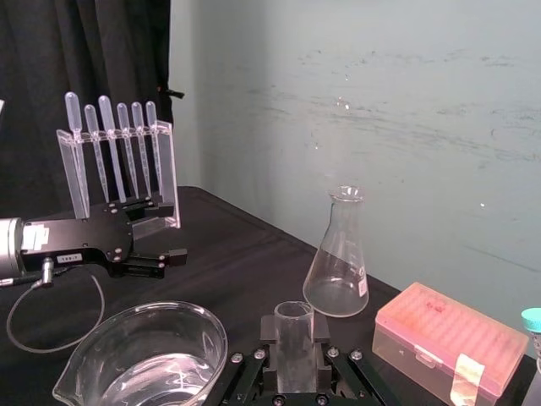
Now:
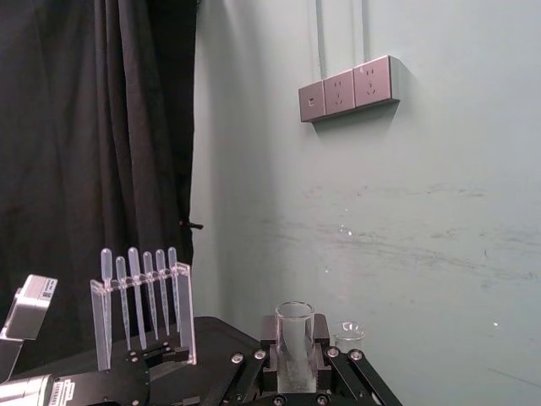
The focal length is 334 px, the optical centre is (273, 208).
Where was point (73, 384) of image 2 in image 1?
[47, 229]
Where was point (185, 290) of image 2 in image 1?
[167, 151]
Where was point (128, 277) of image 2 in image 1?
[101, 131]
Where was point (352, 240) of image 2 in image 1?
[349, 115]
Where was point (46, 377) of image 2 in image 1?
[13, 220]
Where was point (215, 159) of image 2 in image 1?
[198, 13]
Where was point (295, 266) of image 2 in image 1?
[283, 142]
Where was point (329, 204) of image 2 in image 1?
[328, 72]
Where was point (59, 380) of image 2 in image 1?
[31, 224]
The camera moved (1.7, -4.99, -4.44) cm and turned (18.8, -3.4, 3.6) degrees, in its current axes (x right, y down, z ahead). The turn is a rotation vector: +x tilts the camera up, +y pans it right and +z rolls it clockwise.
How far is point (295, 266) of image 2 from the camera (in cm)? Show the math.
Same point in image 1: (283, 142)
Lens distortion: small
With the camera's turn undone = (283, 142) rotated by (-18.8, 3.4, -3.6) degrees = (302, 251)
Parallax in y = 251 - 266 = -15 px
Pixels from centre = 251 - 208 = 43 px
Depth = (focal length × move down - pixels from centre × move ahead) / parallax = (334 × (-4.99) - 43 × (-4.44)) / (-15) = (-1666.66 - (-190.92)) / (-15) = -1475.74 / (-15) = 98.4 cm
